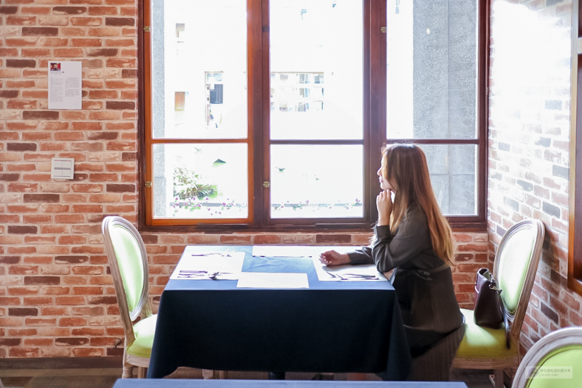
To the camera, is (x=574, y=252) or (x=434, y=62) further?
(x=434, y=62)

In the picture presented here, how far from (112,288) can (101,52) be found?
1.41 meters

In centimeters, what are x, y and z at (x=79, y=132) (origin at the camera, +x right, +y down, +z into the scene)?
(-125, -37, 361)

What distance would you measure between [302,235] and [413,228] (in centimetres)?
117

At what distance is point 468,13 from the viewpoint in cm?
380

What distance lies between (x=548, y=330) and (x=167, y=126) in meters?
2.41

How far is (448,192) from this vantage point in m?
3.87

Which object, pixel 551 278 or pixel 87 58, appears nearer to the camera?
pixel 551 278

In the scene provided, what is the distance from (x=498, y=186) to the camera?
143 inches

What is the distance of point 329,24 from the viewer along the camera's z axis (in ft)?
12.4

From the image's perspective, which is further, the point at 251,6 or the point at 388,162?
the point at 251,6

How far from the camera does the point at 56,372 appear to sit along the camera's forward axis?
3656mm

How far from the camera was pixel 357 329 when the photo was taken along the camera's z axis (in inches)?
96.6

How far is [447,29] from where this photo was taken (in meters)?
3.79

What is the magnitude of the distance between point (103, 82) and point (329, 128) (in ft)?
4.55

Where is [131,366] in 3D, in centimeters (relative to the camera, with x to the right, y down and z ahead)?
(-76, 82, 290)

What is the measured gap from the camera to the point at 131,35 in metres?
3.57

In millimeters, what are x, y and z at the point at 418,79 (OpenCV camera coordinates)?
(795, -715, 3797)

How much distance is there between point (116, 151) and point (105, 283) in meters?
0.80

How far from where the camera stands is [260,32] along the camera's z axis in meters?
3.72

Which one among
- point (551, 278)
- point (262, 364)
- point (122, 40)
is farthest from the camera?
point (122, 40)

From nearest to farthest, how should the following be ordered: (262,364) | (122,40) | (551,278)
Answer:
(262,364) → (551,278) → (122,40)

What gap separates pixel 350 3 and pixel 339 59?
35 centimetres
